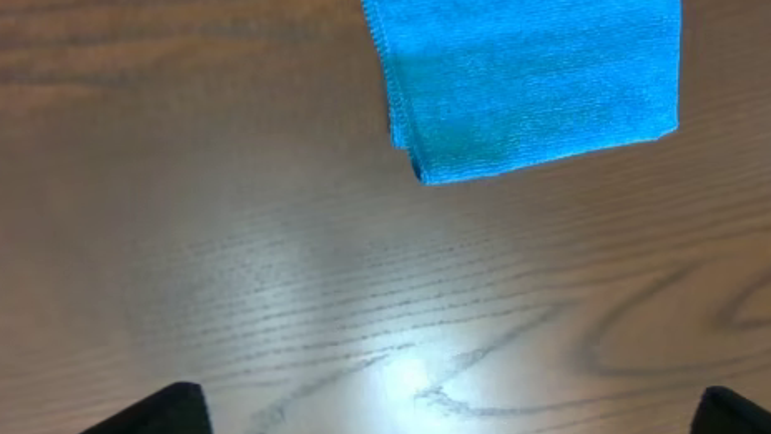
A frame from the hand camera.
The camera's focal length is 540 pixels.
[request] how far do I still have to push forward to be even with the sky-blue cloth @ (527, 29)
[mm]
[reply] It's 206 millimeters.
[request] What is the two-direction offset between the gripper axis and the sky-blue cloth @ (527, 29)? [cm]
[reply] It's 4.1 centimeters right and 4.0 centimeters up.
